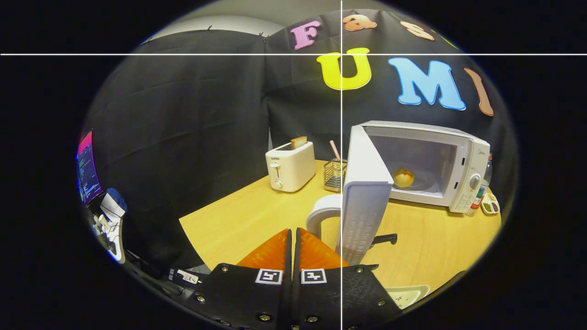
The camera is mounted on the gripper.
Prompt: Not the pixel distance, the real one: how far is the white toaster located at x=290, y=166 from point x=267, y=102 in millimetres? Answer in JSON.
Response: {"value_mm": 734}

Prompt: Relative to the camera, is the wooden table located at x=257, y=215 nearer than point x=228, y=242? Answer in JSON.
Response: {"value": false}

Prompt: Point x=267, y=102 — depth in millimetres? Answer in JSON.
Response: {"value_mm": 957}

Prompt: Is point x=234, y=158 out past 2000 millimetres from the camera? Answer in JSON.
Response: {"value": false}

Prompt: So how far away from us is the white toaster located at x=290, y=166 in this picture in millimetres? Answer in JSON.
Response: {"value_mm": 505}

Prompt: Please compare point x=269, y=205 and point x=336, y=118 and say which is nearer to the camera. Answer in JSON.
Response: {"value": "point x=269, y=205"}

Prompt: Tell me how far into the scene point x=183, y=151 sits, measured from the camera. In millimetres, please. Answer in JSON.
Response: {"value_mm": 631}

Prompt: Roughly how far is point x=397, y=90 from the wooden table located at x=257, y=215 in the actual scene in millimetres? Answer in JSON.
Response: {"value_mm": 820}

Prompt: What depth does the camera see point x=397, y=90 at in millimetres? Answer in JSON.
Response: {"value_mm": 471}

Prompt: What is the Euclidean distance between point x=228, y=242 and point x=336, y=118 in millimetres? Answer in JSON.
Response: {"value_mm": 786}

